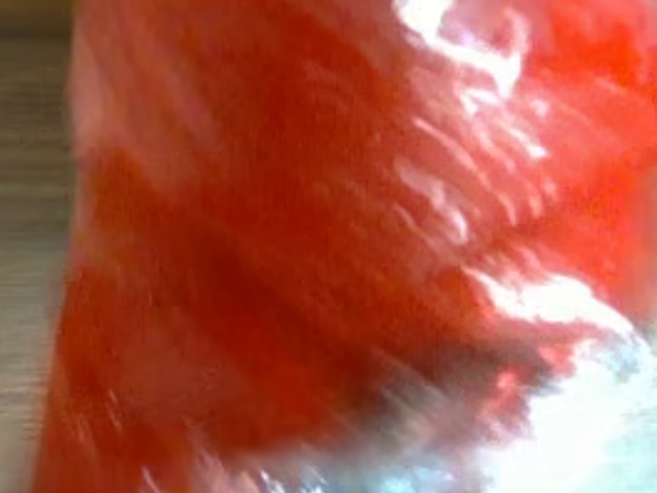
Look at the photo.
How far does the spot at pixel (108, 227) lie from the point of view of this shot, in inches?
5.0 inches, roughly.
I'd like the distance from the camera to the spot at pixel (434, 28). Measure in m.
It's 0.123 meters away.
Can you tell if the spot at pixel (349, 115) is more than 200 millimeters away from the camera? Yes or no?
No
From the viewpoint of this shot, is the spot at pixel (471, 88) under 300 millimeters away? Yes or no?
Yes
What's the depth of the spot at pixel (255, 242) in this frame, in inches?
5.3 inches from the camera.
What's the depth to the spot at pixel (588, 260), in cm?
It's about 16.2 centimeters away.
